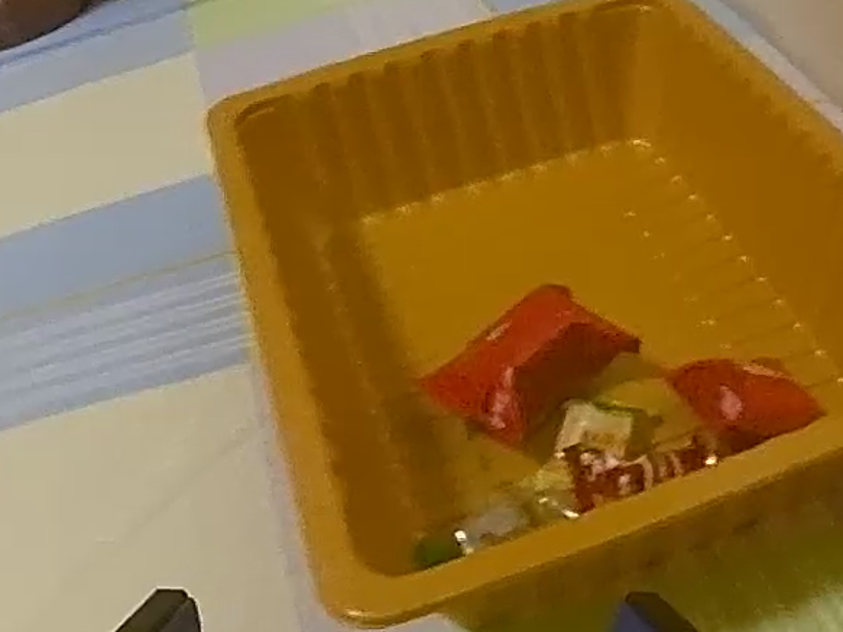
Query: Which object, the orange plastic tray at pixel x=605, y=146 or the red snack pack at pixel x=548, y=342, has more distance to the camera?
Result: the orange plastic tray
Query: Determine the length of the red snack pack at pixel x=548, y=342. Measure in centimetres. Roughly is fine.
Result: approximately 6 cm
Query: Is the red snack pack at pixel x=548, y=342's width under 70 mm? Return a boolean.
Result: true
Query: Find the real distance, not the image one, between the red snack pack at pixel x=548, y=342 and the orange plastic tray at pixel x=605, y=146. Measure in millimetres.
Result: approximately 161 mm
